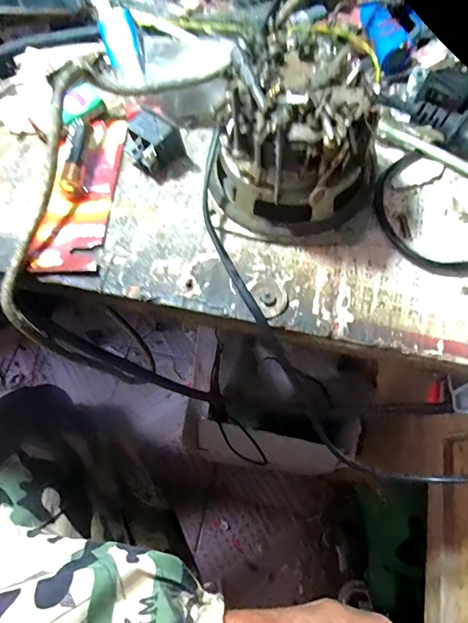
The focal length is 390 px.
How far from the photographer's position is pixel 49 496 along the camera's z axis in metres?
0.449

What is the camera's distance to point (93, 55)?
0.283 metres

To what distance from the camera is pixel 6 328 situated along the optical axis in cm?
114.4

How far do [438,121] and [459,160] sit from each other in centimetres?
2.7

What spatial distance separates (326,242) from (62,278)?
0.153 m

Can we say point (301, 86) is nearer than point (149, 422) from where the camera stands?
Yes

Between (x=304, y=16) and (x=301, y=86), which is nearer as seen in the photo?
(x=301, y=86)

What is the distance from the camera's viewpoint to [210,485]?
1040mm

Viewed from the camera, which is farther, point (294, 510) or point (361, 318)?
point (294, 510)

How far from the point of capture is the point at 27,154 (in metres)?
0.261

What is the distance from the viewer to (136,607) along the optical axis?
0.249 metres

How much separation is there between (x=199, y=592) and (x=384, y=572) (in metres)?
0.439

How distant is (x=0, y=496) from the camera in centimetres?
45.0

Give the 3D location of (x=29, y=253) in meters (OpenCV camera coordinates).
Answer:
(-0.118, -0.033, 0.226)

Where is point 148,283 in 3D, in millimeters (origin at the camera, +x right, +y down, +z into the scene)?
(-48, -16, 222)

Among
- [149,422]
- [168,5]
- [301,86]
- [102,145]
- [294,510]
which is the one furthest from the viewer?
[149,422]

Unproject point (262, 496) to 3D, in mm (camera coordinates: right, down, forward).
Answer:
(70, 462, 982)

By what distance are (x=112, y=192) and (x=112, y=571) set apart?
24.0 centimetres

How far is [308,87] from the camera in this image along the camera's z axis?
0.196 m

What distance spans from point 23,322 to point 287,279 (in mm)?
152

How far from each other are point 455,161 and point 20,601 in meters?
0.370

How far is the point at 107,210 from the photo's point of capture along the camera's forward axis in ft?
0.796

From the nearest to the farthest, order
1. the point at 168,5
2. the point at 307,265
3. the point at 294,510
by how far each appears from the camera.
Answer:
1. the point at 307,265
2. the point at 168,5
3. the point at 294,510
